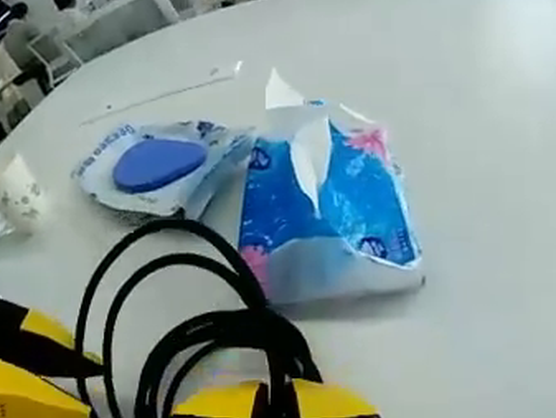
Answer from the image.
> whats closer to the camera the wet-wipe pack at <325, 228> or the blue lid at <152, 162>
wet-wipe pack
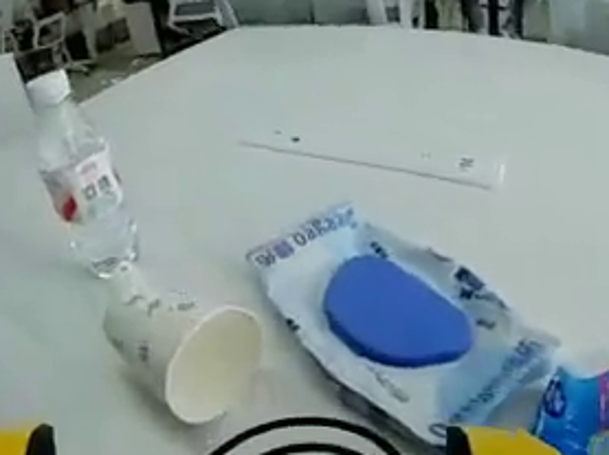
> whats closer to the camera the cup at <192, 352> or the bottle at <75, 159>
cup
